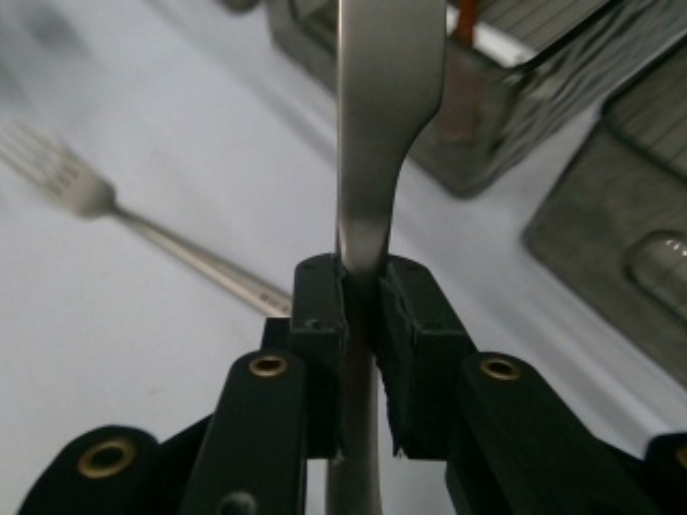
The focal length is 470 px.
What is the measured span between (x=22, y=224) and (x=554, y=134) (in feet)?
0.856

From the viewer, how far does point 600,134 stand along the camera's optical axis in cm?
13.6

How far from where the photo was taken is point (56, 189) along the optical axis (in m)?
0.227

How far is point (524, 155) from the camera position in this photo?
0.220m

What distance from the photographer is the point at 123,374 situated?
0.186 m

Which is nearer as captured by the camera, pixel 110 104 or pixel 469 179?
pixel 469 179

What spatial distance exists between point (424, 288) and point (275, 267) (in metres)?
0.125

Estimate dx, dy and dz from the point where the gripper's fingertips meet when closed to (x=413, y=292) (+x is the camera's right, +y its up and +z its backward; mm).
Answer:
(11, 0, 28)

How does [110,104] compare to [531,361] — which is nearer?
[531,361]

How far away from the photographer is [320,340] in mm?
72

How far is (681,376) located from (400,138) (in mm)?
155

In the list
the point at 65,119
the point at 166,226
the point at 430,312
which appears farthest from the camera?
the point at 65,119

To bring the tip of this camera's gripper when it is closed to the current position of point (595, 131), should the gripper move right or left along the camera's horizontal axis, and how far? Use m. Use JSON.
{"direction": "right", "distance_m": 0.071}

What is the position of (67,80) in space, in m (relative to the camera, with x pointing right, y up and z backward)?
(-0.161, 0.104, -0.260)

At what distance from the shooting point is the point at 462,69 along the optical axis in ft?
0.517

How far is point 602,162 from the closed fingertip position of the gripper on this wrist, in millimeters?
87

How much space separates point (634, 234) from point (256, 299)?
0.137 m

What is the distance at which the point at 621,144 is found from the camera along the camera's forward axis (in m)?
0.133

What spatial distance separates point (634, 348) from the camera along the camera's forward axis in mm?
183

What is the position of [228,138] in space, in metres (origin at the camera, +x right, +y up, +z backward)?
(-0.059, 0.061, -0.235)

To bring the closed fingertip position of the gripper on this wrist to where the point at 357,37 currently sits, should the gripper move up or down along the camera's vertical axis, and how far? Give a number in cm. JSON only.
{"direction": "up", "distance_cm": 4.4}

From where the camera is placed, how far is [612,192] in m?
0.145

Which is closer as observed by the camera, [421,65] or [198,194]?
[421,65]

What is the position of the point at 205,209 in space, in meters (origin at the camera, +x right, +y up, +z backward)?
(-0.066, 0.023, -0.218)

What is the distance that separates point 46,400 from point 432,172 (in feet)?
0.627

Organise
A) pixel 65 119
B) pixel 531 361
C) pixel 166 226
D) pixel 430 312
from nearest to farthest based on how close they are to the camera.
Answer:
pixel 430 312 < pixel 531 361 < pixel 166 226 < pixel 65 119

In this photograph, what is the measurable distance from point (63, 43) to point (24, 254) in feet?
0.477
